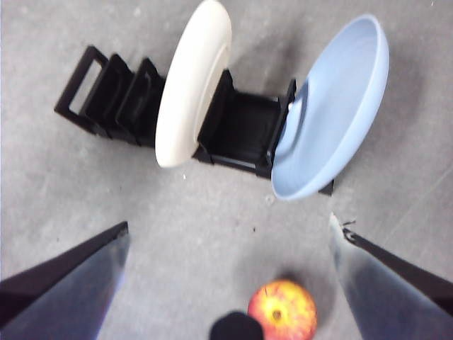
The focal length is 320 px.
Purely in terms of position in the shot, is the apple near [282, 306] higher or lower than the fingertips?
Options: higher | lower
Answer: lower
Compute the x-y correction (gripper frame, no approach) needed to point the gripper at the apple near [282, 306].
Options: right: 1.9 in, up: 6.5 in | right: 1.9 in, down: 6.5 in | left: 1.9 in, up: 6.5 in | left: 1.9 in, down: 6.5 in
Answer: right: 1.9 in, down: 6.5 in
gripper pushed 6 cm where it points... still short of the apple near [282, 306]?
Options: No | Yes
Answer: Yes
